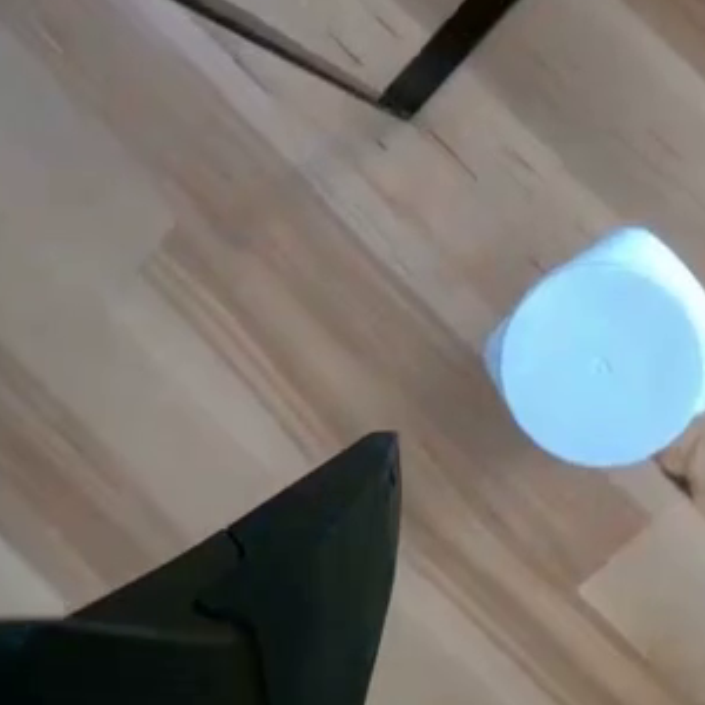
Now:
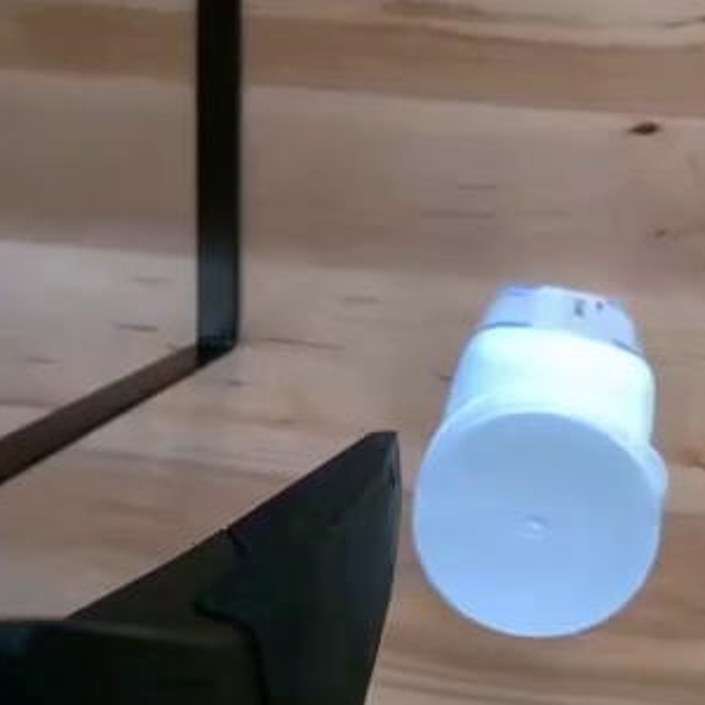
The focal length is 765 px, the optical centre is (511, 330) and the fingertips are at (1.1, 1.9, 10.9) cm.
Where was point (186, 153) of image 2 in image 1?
out of view
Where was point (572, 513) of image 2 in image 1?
[631, 374]
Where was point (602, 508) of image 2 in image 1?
[657, 379]
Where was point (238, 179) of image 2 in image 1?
[505, 12]
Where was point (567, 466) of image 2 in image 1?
[653, 340]
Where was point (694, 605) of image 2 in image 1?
[570, 562]
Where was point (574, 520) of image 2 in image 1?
[628, 380]
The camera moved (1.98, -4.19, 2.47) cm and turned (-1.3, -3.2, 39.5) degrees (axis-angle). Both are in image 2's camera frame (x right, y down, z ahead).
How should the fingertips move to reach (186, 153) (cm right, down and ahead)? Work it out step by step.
Match in image 1: out of view, so can't triangulate
Depth by eye ≈ 19.8 cm
Right of the camera = (x − centre x) × depth ÷ focal length = (186 − 511) × 19.8 ÷ 765 = -8.4 cm
Down from the camera = (y − centre y) × depth ÷ focal length = (153 − 330) × 19.8 ÷ 765 = -4.6 cm
Offset = (right, down, depth) − fingertips = (-8.4, -4.6, 19.8) − (1.1, 1.9, 10.9) = (-9.5, -6.5, 8.9) cm
Would closing now pinch that exact spot? no
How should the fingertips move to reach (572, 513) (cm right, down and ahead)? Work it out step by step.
Match in image 1: (631, 374)
Lens distortion: small
With the camera's turn undone = (631, 374) rotated by (1.3, 3.2, -39.5) degrees = (667, 257)
Shift in y = 257 − 513 = -256 px
Pixels from centre = 257 − 330 = -73 px
Depth = (focal length × move down − pixels from centre × move ahead) ÷ shift = (765 × (-4.19) − (-73) × 2.47) ÷ (-256) = (-3205.35 − (-180.31)) ÷ (-256) = -3025.04 ÷ (-256) = 11.8 cm
Right of the camera = (x − centre x) × depth ÷ focal length = (572 − 511) × 11.8 ÷ 765 = 0.9 cm
Down from the camera = (y − centre y) × depth ÷ focal length = (513 − 330) × 11.8 ÷ 765 = 2.8 cm
Offset = (right, down, depth) − fingertips = (0.9, 2.8, 11.8) − (1.1, 1.9, 10.9) = (-0.2, 0.9, 0.9) cm
Would closing now pinch that exact spot? maybe
